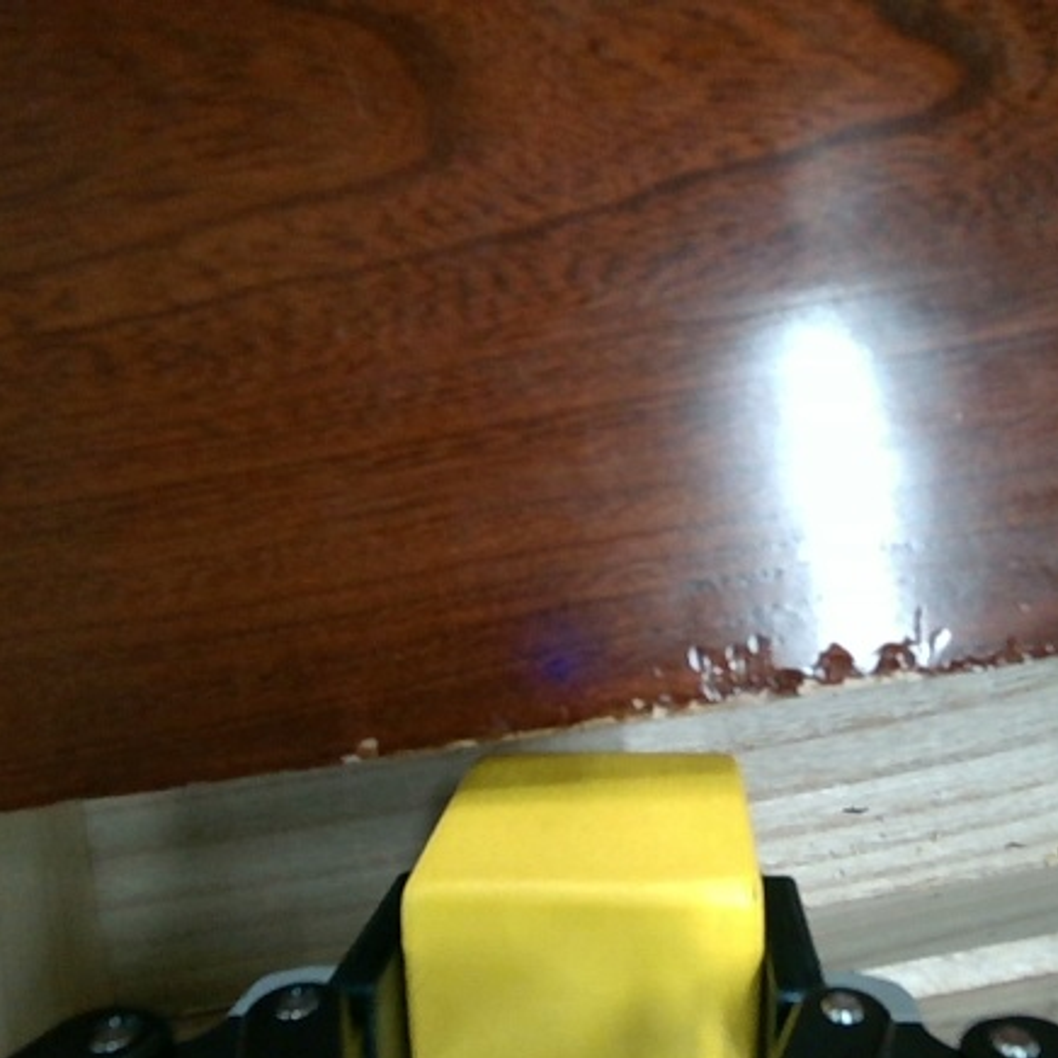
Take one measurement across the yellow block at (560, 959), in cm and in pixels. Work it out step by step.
True size: about 4.9 cm
Endpoints: (406, 959), (760, 959)
Size in the image = 760 - 406 = 354 px
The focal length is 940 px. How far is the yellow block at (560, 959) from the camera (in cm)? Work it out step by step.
Depth = focal length * true size / size in the image = 940 * 4.9 / 354 = 13.0 cm
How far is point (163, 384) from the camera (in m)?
0.15
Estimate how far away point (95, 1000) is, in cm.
22.1
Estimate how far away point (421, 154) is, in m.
0.15
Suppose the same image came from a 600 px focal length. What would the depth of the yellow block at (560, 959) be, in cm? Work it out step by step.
Depth = focal length * true size / size in the image = 600 * 4.9 / 354 = 8.3 cm
